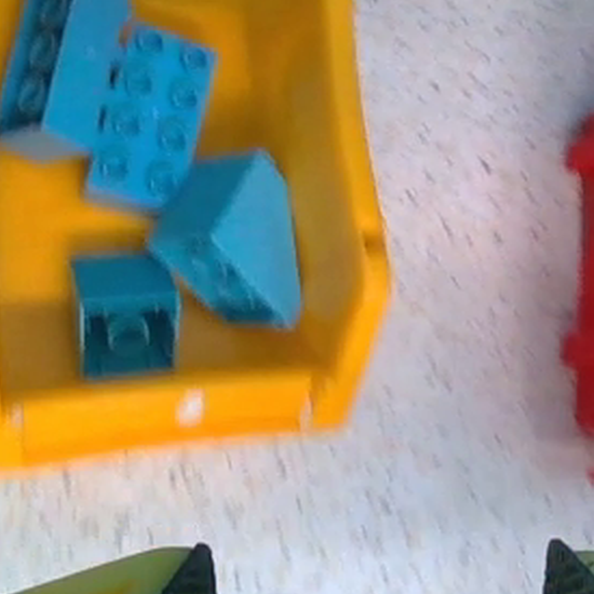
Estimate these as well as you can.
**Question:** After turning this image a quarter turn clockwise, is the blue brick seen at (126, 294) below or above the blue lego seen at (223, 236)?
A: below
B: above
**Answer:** B: above

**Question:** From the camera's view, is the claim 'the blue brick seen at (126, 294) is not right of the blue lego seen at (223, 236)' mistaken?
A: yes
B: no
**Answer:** B: no

